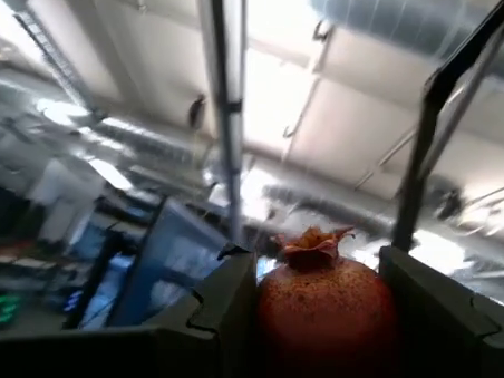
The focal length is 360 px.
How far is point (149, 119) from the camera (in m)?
4.093
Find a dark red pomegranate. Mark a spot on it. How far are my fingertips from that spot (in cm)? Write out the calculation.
Where the fingertips would meet: at (320, 259), depth ≈ 11.0 cm
Dark red pomegranate: at (325, 316), depth ≈ 8.1 cm
Ahead = object depth - fingertip depth = 8.1 - 11.0 = -2.9 cm
Right of the fingertips ≈ -0.2 cm
Down from the fingertips ≈ 0.8 cm
Total distance = √(ahead² + right² + down²) = √((-2.9)² + (-0.2)² + 0.8²) = 3.0 cm
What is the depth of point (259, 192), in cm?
460.6
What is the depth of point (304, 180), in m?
4.247
